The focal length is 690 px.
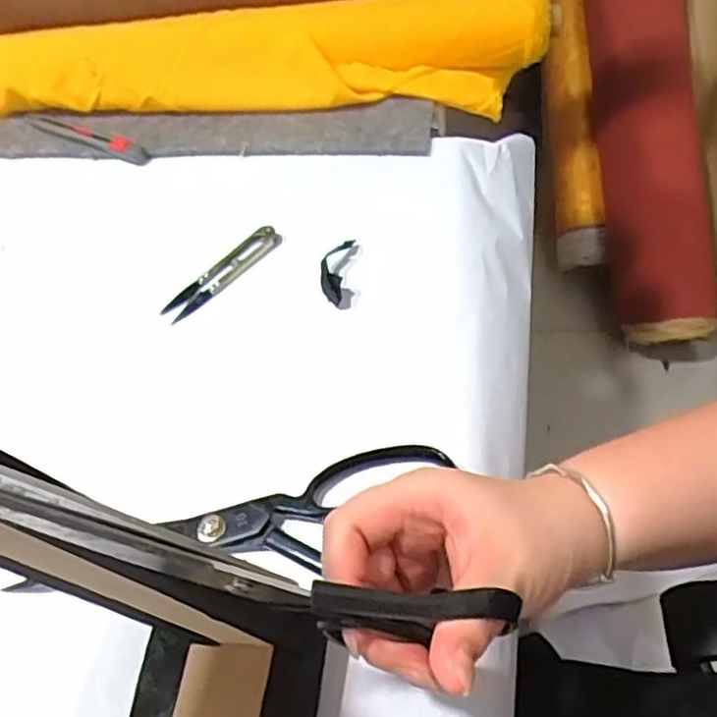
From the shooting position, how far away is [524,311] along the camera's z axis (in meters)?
0.520

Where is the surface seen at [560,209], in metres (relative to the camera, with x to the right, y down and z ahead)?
(0.397, -0.293, 1.358)

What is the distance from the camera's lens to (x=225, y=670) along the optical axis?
0.325m

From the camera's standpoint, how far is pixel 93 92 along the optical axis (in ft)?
2.015

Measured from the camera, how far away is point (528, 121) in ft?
5.038

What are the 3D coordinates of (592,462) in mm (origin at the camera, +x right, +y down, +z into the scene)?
(119, 53, 352)

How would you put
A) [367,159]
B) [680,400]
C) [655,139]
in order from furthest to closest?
[680,400], [655,139], [367,159]

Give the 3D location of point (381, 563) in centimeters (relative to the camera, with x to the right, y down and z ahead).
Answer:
(1.0, 8.8, 29.7)

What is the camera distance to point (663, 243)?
1.227 m

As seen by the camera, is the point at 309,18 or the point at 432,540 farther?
the point at 309,18

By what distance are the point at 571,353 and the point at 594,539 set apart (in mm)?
1033

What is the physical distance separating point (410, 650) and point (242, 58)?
0.485 m

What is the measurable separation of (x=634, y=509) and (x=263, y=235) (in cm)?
31.7

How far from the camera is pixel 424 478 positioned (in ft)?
0.983

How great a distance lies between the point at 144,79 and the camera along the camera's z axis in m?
0.598

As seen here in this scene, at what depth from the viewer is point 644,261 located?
1256mm

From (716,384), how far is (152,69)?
1122 mm

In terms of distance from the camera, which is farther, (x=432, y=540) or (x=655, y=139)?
(x=655, y=139)

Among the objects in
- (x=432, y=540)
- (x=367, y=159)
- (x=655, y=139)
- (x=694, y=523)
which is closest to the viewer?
(x=432, y=540)

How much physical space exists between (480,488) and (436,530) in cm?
2.7

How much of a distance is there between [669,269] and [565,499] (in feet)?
3.544

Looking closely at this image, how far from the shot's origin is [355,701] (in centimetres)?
33.4
